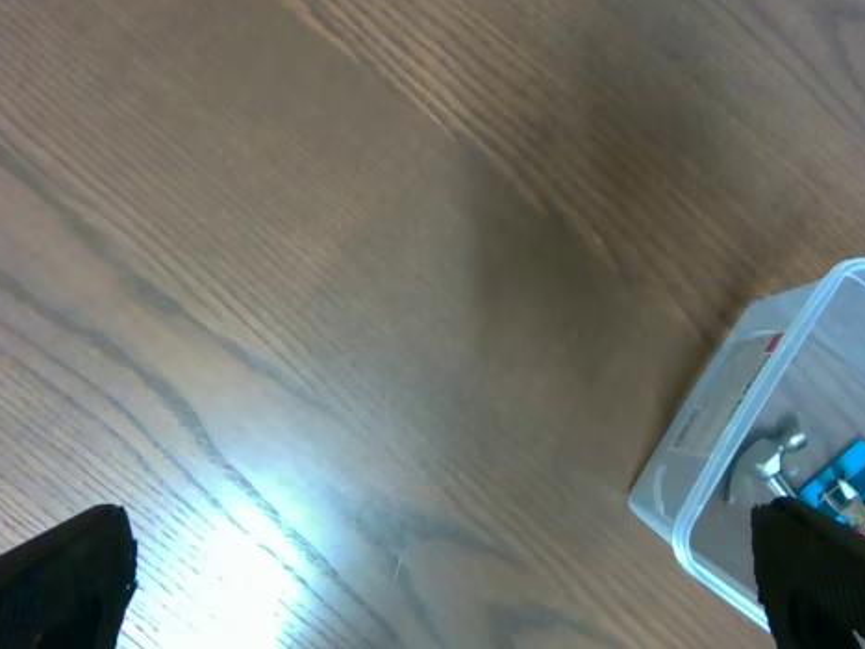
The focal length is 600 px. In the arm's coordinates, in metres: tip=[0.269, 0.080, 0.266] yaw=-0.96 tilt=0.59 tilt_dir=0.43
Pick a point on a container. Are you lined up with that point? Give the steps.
Container: pixel (849, 358)
Spot straight below the gripper: (407, 424)
Offset right in the picture ≈ 0.295 m
Offset up in the picture ≈ 0.044 m
Picture right, in the arm's axes = (cos(yaw), sin(yaw)) = (cos(-0.96), sin(-0.96)) = (0.574, -0.819)
Picture up, in the arm's axes = (-sin(yaw), cos(yaw)) = (0.819, 0.574)
Move = offset right × picture right + offset up × picture up = 0.295 × (0.574, -0.819) + 0.044 × (0.819, 0.574) = (0.205, -0.216) m
New position = tip + move = (0.269, 0.080) + (0.205, -0.216) = (0.474, -0.136) m
Distance to move = √(0.205² + (-0.216)²) = 0.298 m
Lined up (within 0.02 m)? 0.298 ≥ 0.02, so no
